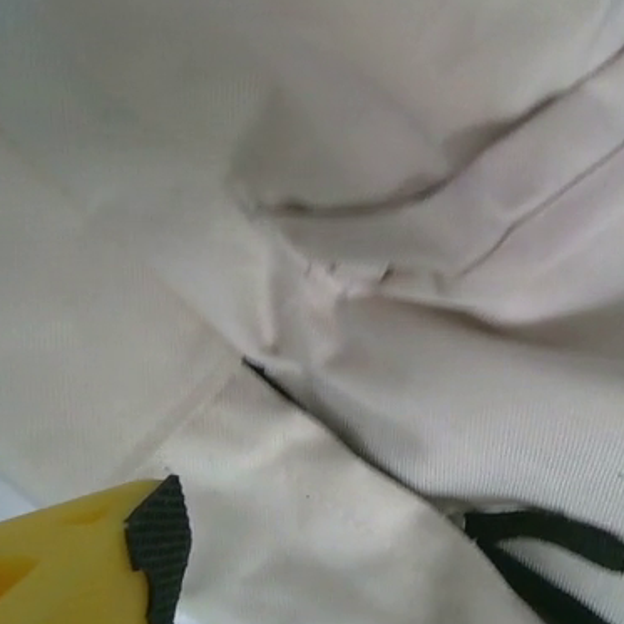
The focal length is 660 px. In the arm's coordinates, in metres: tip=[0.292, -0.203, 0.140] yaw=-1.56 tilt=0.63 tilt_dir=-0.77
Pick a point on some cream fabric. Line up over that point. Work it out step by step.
Cream fabric: at (572, 138)
Where the gripper would land: (253, 396)
Offset right in the picture ≈ 0.072 m
Offset up in the picture ≈ 0.064 m
Picture right, in the arm's axes = (cos(yaw), sin(yaw)) = (cos(-1.56), sin(-1.56)) = (0.011, -1.000)
Picture up, in the arm's axes = (-sin(yaw), cos(yaw)) = (1.000, 0.011)
Move = offset right × picture right + offset up × picture up = 0.072 × (0.011, -1.000) + 0.064 × (1.000, 0.011) = (0.065, -0.071) m
New position = tip + move = (0.292, -0.203) + (0.065, -0.071) = (0.357, -0.274) m
Distance to move = √(0.065² + (-0.071)²) = 0.096 m
Lined up to begin with (within 0.02 m)? 0.096 ≥ 0.02, so no
